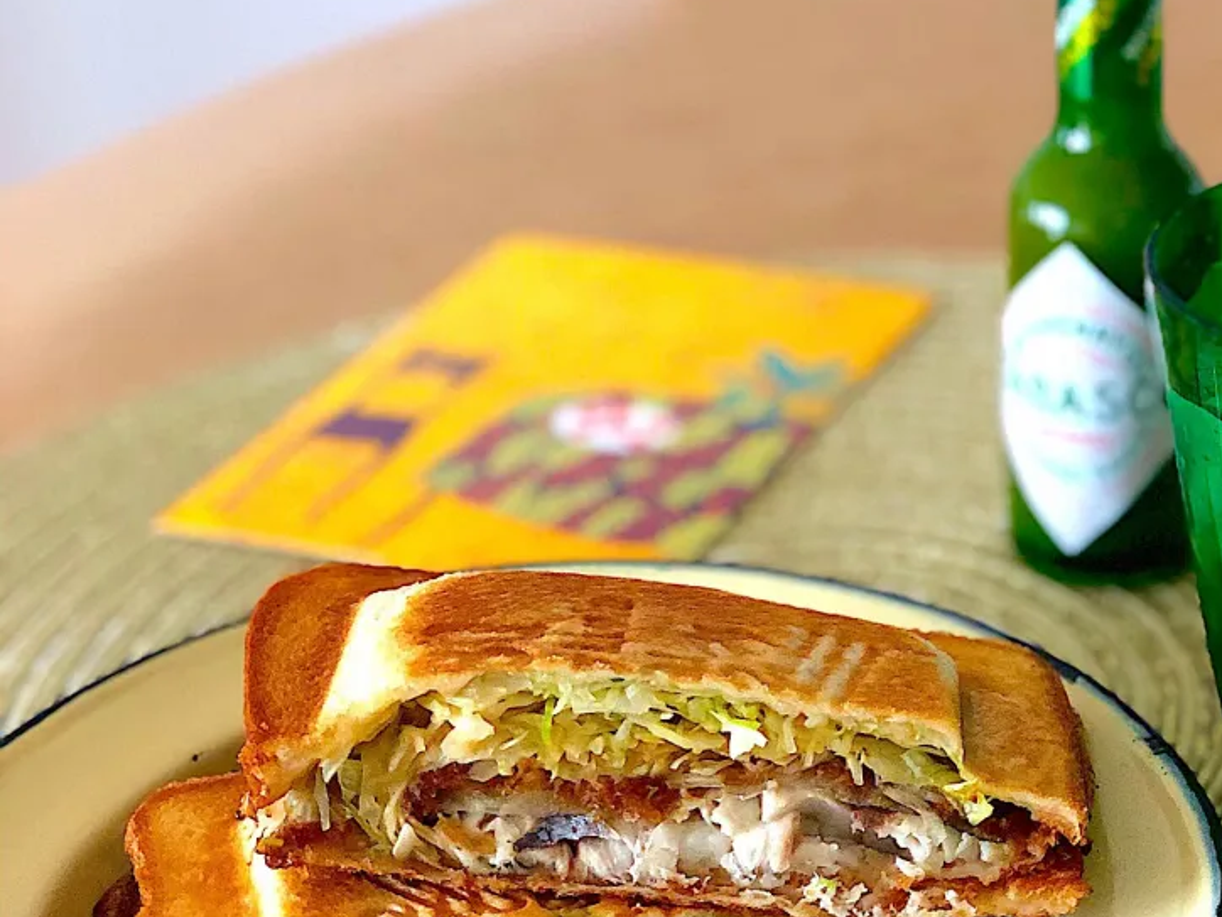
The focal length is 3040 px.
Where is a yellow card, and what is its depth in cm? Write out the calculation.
Pixel: (556, 412)
Edge pixels: (157, 520), (927, 304)
Apparent span = √((927 − 157)² + (520 − 304)²) = 800 px
Real span ≈ 15.4 cm
Depth = focal length × real span / apparent span = 3040 × 15.4 / 800 = 58.5 cm
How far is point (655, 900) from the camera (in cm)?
40.0
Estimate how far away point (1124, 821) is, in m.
0.403
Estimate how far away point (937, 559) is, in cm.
52.6
